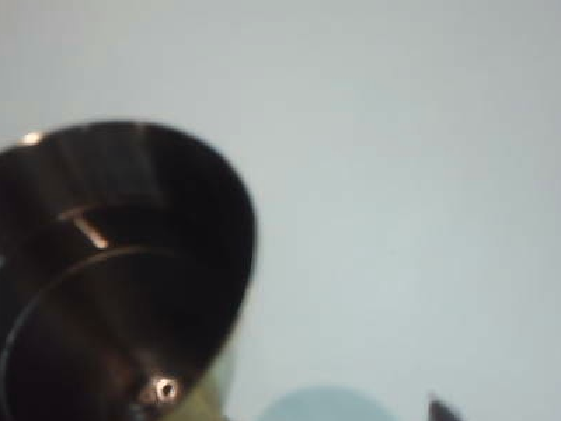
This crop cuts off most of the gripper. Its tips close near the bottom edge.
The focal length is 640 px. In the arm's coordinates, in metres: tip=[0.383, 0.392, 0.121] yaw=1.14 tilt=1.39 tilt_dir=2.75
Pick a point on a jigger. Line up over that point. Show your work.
Jigger: pixel (46, 322)
Going straight down, the gripper lands at: (189, 414)
Error right in the picture: about -0.014 m
Error up in the picture: about 0.002 m
Picture right, in the arm's axes = (cos(yaw), sin(yaw)) = (cos(1.14), sin(1.14)) = (0.418, 0.909)
Picture up, in the arm's axes = (-sin(yaw), cos(yaw)) = (-0.909, 0.418)
Move = error right * picture right + error up * picture up = -0.014 * (0.418, 0.909) + 0.002 * (-0.909, 0.418) = (-0.008, -0.012) m
New position = tip + move = (0.383, 0.392) + (-0.008, -0.012) = (0.375, 0.380) m
Distance to move = sqrt((-0.008)^2 + (-0.012)^2) = 0.014 m
Lined up already (within 0.02 m)? 0.014 < 0.02, so yes
